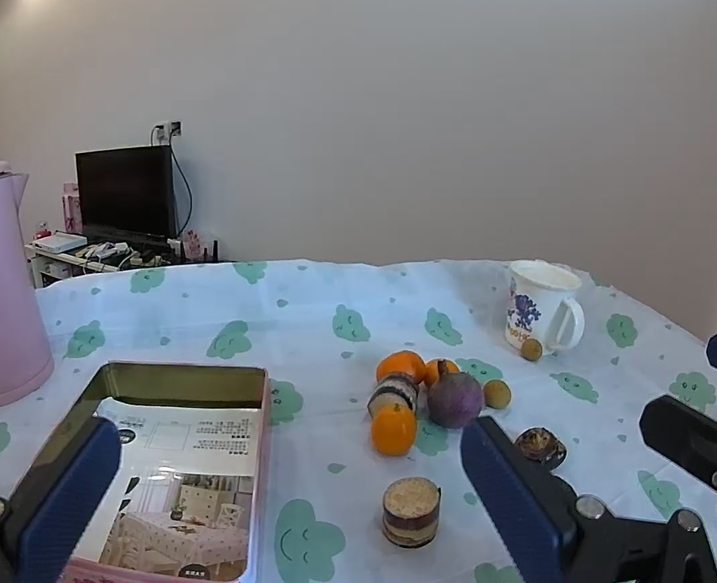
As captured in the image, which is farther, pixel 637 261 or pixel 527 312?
pixel 637 261

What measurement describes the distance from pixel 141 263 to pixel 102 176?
0.617 m

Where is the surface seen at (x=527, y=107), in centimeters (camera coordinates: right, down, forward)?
(59.2, -61.2, 121.8)

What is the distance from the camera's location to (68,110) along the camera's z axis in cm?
194.1

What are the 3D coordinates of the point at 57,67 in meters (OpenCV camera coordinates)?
(-1.894, -1.530, 1.878)

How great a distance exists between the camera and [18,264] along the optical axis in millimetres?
296

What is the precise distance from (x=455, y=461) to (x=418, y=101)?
1.313 metres

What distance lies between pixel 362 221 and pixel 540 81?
33.46 inches

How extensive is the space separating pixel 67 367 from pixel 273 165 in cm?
138.2

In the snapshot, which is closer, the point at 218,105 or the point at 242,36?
the point at 242,36

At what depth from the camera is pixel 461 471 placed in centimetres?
29.3

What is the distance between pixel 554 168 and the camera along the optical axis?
125.0 centimetres

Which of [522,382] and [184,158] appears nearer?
[522,382]

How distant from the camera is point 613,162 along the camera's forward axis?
3.816ft

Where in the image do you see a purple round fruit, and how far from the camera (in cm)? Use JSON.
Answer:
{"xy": [456, 400], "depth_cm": 32.6}

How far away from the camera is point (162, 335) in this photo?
0.434 metres

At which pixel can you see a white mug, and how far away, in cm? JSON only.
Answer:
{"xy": [544, 307], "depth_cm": 46.0}

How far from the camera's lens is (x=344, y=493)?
0.264 m

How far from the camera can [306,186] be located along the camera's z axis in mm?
1579
